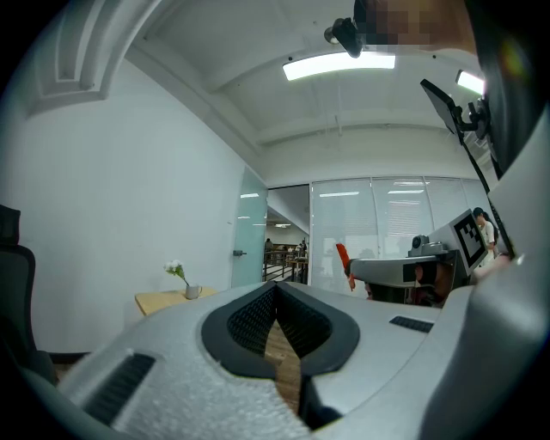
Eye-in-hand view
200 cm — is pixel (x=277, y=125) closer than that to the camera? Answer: no
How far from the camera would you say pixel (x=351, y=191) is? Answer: 204 cm
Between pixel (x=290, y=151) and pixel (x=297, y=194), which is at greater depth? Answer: pixel (x=297, y=194)
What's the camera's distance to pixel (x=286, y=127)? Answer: 228 cm
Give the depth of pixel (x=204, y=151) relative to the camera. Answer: 134 cm
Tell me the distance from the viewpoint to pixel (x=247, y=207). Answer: 202 cm
